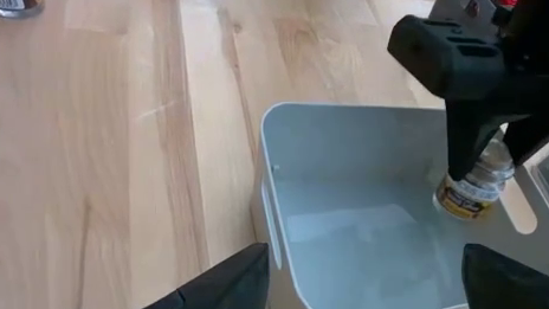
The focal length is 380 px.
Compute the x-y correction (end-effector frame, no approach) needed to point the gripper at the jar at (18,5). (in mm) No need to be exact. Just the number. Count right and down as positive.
[-256, -87]
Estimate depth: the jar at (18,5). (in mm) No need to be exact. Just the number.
297
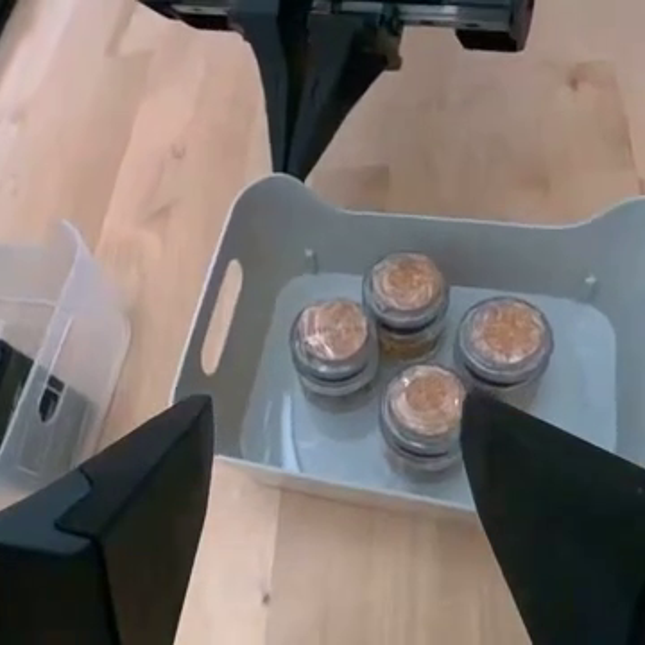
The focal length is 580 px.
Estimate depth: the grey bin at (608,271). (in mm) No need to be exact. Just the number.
272
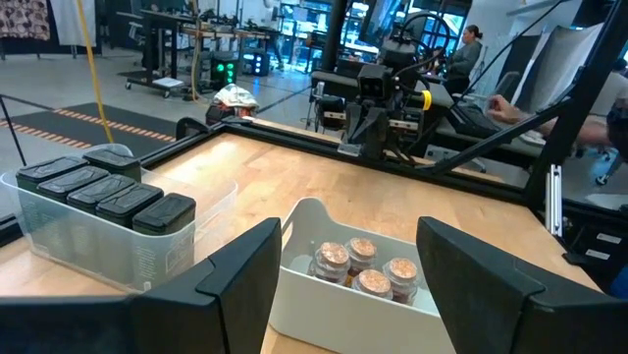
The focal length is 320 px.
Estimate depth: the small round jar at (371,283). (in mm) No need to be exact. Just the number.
289
